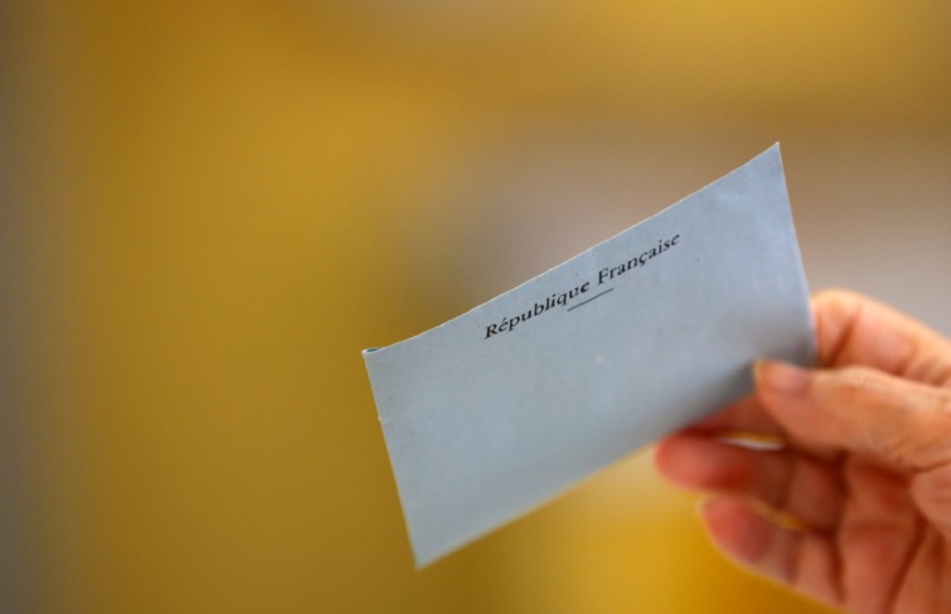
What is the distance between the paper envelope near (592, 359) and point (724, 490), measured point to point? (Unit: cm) 11.8 centimeters
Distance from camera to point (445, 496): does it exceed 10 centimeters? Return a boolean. true
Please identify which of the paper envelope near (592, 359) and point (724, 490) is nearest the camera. the paper envelope near (592, 359)
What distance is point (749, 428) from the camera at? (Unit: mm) 365 millimeters
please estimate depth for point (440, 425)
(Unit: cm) 26.7 centimeters
